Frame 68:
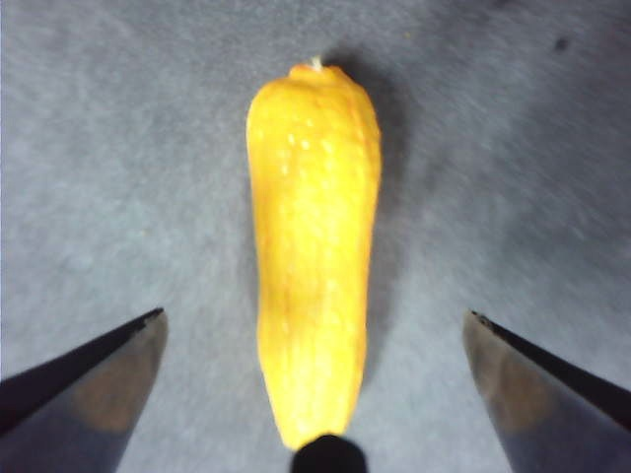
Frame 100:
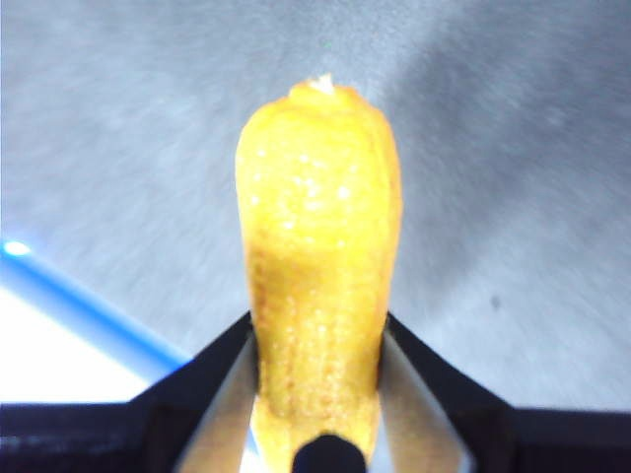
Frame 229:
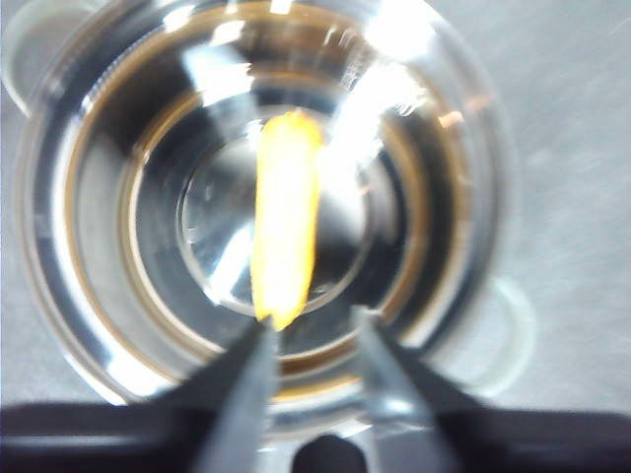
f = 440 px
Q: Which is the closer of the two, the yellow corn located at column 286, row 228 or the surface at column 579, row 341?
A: the yellow corn located at column 286, row 228
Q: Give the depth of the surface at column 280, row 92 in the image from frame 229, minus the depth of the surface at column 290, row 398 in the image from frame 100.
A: 20 cm
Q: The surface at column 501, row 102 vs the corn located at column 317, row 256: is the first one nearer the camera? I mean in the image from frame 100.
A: no
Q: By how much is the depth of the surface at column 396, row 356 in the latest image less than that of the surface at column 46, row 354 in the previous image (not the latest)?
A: 16 cm
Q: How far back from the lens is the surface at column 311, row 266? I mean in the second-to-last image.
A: 10 cm
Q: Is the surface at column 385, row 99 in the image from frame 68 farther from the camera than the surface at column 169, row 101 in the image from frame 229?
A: no
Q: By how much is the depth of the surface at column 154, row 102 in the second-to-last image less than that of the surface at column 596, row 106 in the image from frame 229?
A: 16 cm
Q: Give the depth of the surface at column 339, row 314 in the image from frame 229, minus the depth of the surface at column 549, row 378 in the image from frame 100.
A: 8 cm
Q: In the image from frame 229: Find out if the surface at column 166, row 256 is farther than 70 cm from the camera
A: no
